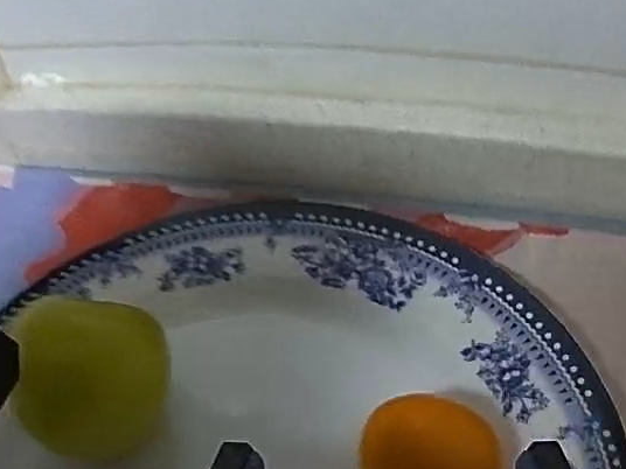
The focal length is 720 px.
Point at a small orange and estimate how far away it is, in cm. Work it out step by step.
Position in the image: (426, 452)
Endpoints: (359, 455), (500, 455)
Size in the image = 500 - 359 = 141 px
Physical size ≈ 3.5 cm
Distance from the camera = focal length × physical size / size in the image = 720 × 3.5 / 141 = 17.9 cm
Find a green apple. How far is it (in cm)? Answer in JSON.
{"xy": [96, 362], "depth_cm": 17.5}
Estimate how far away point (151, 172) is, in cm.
26.6
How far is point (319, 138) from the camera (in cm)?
23.5
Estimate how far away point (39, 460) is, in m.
0.197
